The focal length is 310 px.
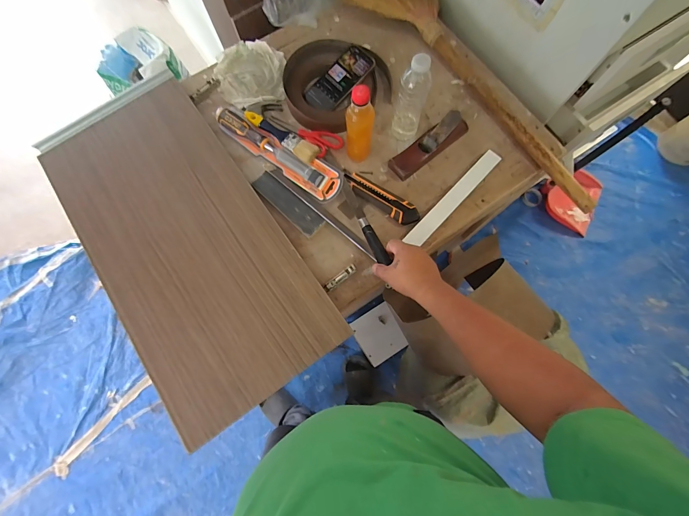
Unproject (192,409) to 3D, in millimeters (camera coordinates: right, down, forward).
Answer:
(-267, 267, 548)

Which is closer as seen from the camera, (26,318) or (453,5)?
(453,5)

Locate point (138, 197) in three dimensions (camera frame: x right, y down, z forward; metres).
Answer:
(-0.414, -0.122, 0.629)

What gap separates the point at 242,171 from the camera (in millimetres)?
670

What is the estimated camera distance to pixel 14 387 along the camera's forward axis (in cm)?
128.1

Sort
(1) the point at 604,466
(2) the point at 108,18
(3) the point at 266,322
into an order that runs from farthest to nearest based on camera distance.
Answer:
(2) the point at 108,18
(3) the point at 266,322
(1) the point at 604,466

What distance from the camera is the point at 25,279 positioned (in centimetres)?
139.1

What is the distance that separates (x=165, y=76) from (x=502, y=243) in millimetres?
1387

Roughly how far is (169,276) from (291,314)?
9.74 inches

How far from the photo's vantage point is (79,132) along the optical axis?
68.7 centimetres

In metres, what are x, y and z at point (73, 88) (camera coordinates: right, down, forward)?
(-1.496, -0.936, 1.726)

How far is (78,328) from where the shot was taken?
1348 mm

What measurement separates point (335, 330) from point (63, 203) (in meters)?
0.624

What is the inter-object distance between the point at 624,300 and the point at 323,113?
1.417 meters

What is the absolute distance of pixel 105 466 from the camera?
3.999 feet

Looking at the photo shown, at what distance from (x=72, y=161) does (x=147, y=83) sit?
0.242 metres

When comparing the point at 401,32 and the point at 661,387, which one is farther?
the point at 661,387

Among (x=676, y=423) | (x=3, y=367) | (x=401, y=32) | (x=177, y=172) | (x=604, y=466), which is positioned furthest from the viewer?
(x=3, y=367)

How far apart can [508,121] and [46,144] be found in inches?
39.67

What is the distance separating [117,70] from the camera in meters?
1.170

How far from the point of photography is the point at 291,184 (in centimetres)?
65.4

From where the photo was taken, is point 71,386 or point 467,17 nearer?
point 467,17

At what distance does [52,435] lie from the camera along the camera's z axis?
1238mm
